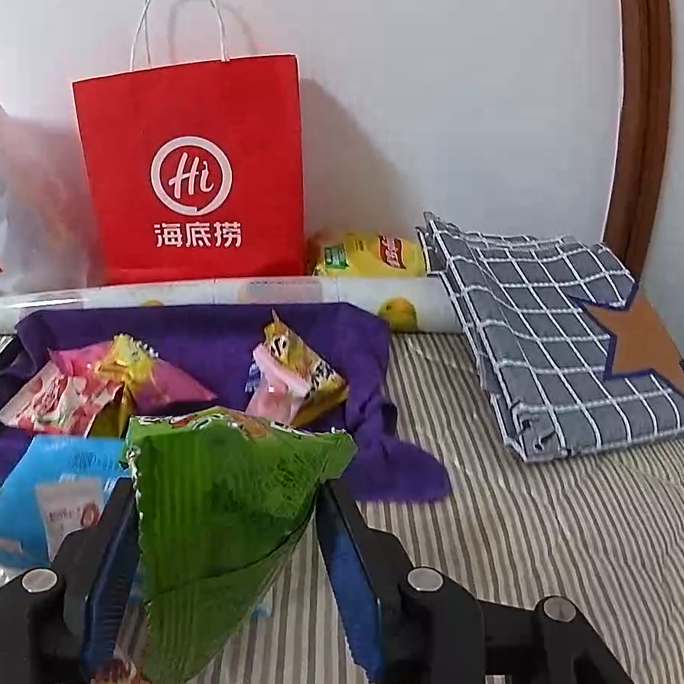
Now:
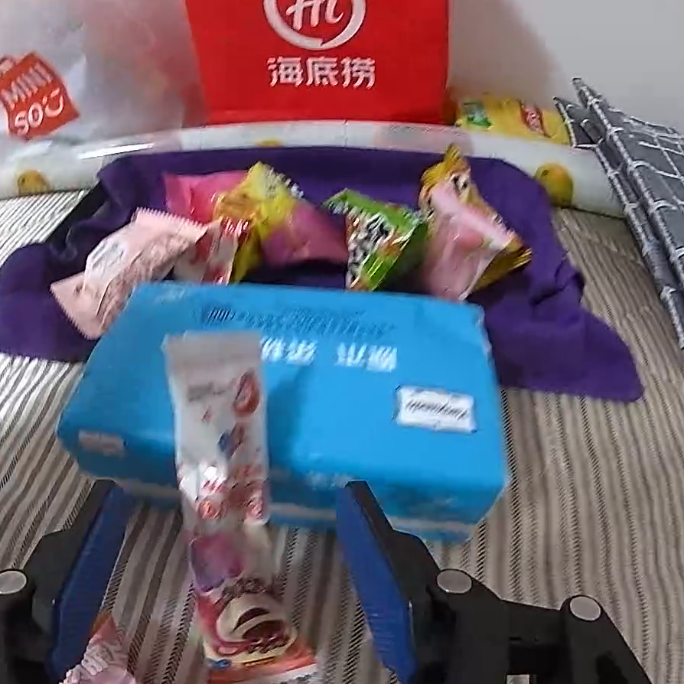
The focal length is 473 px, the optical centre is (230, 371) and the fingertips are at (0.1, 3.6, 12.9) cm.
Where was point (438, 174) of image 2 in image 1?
[270, 333]
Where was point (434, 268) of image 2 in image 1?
[257, 414]
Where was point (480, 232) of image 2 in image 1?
[286, 385]
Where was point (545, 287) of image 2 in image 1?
[355, 418]
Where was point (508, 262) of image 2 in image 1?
[331, 399]
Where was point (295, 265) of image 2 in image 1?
[161, 408]
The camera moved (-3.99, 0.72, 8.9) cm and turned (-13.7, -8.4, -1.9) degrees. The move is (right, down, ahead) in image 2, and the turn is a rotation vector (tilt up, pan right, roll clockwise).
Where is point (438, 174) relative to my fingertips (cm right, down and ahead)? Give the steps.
Match in image 1: (270, 333)
Lens distortion: too large to triangulate
Estimated depth ≈ 24.0 cm
Right of the camera ≈ 12.2 cm
Down from the camera ≈ -11.6 cm
Offset = (right, down, depth) − fingertips = (12.2, -11.6, 24.0) − (0.1, 3.6, 12.9) = (12.1, -15.2, 11.1) cm
Between the fingers? no
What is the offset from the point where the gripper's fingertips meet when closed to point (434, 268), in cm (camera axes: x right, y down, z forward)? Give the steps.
Match in image 1: (257, 414)
Lens distortion: too large to triangulate
Estimated depth ≈ 22.4 cm
Right of the camera ≈ 10.5 cm
Down from the camera ≈ -5.3 cm
Offset = (right, down, depth) − fingertips = (10.5, -5.3, 22.4) − (0.1, 3.6, 12.9) = (10.4, -8.9, 9.5) cm
Between the fingers? no
